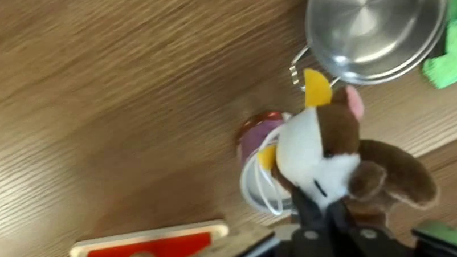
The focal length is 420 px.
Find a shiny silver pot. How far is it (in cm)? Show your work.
Location: (378, 5)
Edge pixels: (305, 28), (444, 28)
Apparent span = 444 - 305 = 139 px
Actual span ~ 9.7 cm
Depth = focal length * actual span / apparent span = 420 * 9.7 / 139 = 29.3 cm
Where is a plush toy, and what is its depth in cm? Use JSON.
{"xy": [342, 167], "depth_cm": 14.9}
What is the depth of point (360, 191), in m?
0.147
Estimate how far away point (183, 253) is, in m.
0.367
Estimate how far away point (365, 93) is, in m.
0.341
